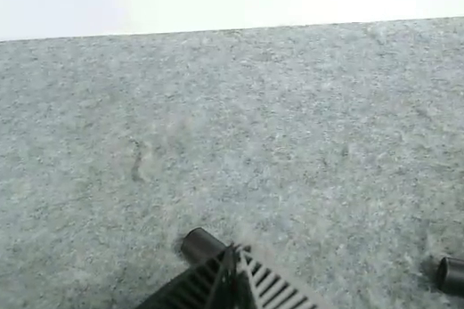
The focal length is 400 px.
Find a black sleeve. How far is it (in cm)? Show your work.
Position in the image: (201, 244)
Edges: (187, 261), (212, 235)
Span in pixels = sqrt((212 - 187)^2 + (261 - 235)^2) = 36 px
Actual span: about 1.9 cm
Depth = focal length * actual span / span in pixels = 400 * 1.9 / 36 = 21.1 cm
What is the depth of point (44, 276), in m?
0.222
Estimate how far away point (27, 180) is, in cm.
27.4
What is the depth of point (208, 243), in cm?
21.4
